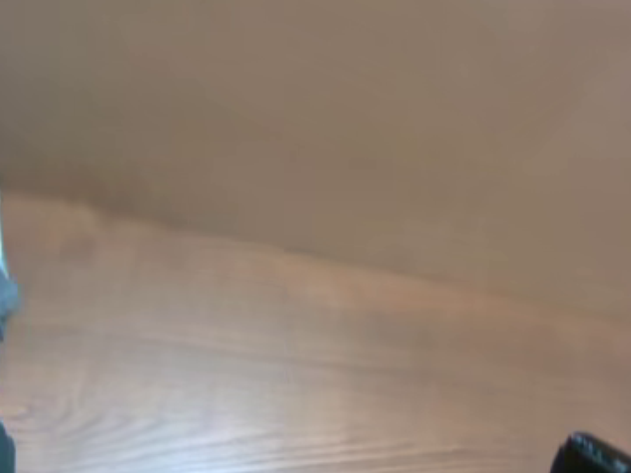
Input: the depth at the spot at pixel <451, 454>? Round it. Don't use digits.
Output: seventy-two centimetres
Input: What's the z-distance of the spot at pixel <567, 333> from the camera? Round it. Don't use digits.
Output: ninety-four centimetres
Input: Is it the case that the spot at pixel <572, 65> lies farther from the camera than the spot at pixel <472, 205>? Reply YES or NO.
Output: NO
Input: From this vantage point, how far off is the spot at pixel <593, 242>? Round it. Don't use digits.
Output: eighty-two centimetres
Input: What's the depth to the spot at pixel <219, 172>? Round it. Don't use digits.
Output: sixty-five centimetres
